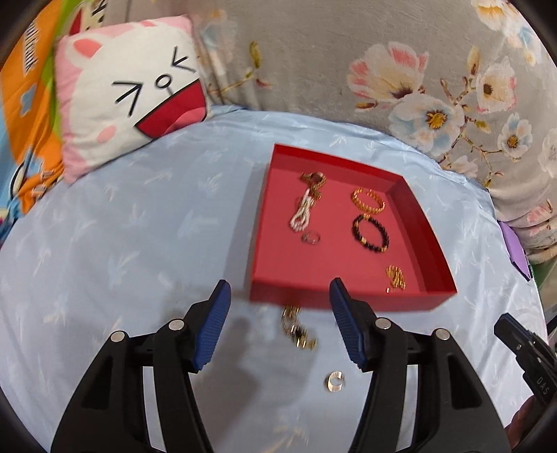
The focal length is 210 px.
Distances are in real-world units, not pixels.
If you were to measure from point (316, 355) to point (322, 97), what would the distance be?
0.52m

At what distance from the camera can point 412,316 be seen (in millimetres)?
211

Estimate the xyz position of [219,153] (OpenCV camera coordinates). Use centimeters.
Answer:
(-10.7, -13.2, 36.3)

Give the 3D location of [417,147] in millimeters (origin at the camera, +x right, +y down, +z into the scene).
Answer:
(399, -226, 490)

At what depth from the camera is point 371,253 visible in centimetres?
26.9

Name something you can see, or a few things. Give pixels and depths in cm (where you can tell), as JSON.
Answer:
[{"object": "gold bracelet", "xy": [368, 200]}, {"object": "grey floral blanket", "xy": [383, 70], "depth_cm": 34.6}, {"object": "silver ring", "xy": [335, 381]}, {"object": "red tray", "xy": [313, 267], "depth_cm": 23.9}, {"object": "black bead bracelet", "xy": [371, 232]}, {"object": "cat-face pillow", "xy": [132, 94], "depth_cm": 26.4}]

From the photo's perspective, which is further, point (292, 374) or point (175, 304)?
point (175, 304)

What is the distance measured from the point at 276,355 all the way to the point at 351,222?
21.2cm

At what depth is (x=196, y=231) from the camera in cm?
24.2

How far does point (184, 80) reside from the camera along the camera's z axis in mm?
336

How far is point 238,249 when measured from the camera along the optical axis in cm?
23.8

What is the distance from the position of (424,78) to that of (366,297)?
50.4 cm

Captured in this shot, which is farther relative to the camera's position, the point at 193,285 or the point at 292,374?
the point at 193,285

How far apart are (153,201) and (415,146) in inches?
25.19

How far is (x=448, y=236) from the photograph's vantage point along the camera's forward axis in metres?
0.32

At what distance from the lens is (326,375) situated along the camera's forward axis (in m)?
0.16

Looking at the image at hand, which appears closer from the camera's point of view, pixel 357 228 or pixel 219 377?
pixel 219 377

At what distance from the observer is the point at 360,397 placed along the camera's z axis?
14.4 cm
